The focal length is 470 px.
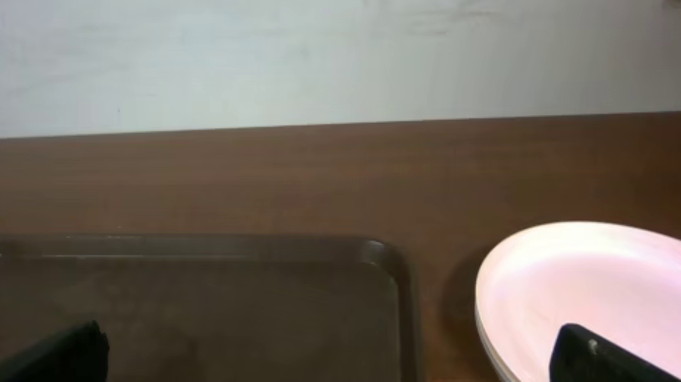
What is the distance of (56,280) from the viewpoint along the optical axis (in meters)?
0.380

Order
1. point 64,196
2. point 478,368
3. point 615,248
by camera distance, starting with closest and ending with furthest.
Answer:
point 478,368 < point 615,248 < point 64,196

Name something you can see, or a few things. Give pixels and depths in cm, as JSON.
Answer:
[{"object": "plates", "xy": [632, 306], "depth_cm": 31.4}]

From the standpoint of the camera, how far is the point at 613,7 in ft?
1.772

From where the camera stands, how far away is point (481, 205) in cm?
44.1

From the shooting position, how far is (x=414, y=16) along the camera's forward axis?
1.809ft

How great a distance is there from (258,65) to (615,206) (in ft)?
1.399

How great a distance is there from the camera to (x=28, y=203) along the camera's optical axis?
493 mm

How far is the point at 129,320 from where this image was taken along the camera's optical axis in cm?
33.5

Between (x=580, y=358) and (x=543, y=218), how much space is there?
14.04 inches

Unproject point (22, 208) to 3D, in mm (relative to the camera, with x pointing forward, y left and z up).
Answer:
(488, 341, -19)

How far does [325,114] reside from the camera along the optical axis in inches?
24.58

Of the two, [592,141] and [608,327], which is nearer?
[608,327]

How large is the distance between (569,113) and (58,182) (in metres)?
0.637

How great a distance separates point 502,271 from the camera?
0.324 m

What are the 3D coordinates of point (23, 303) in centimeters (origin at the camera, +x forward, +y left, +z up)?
(35.7, 24.6, -8.7)

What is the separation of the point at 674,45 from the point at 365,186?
41.8 centimetres

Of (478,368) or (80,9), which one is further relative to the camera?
(80,9)
